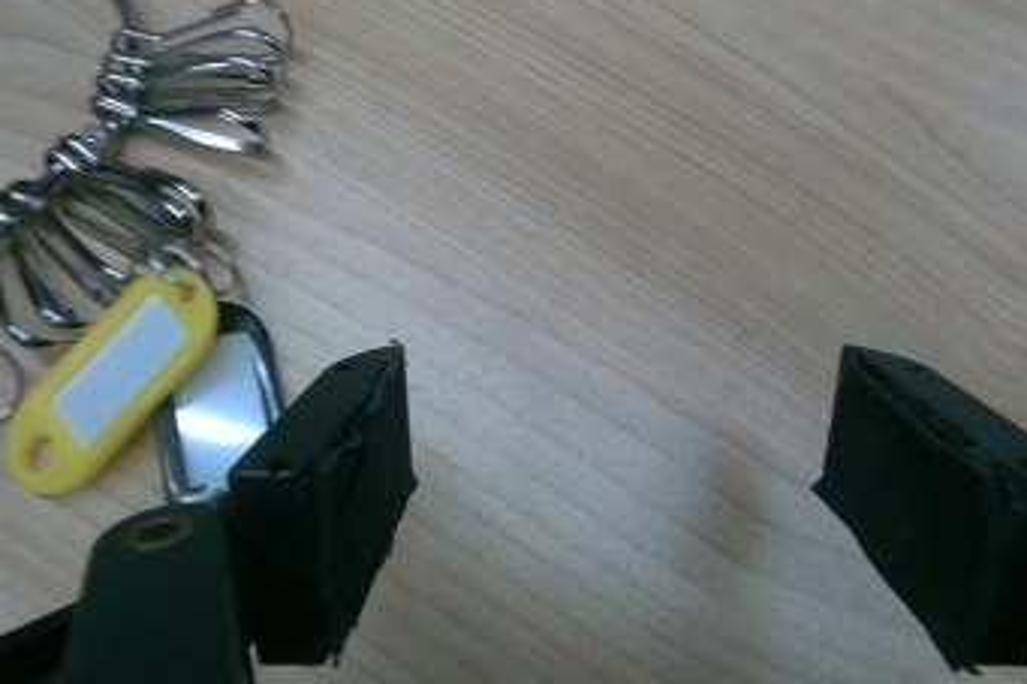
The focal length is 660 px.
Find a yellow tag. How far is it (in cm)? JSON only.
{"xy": [143, 348], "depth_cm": 12.2}
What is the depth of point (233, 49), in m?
0.152
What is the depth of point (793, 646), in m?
0.118
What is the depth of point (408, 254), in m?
0.138
